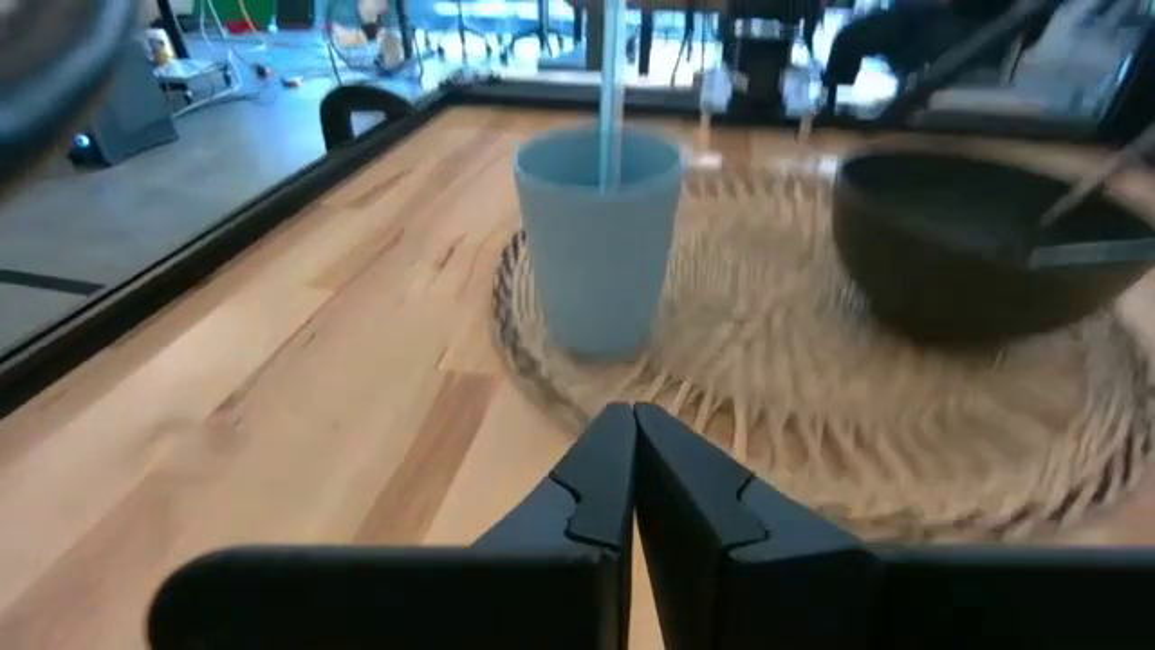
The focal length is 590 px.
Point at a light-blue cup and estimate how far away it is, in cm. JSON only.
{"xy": [600, 233], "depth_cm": 25.3}
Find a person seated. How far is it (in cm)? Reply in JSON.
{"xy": [908, 33], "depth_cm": 214.3}
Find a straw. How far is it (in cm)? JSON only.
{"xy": [607, 114], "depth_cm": 29.1}
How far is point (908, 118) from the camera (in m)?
0.623
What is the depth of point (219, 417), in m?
0.283
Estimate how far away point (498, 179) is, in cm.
52.9
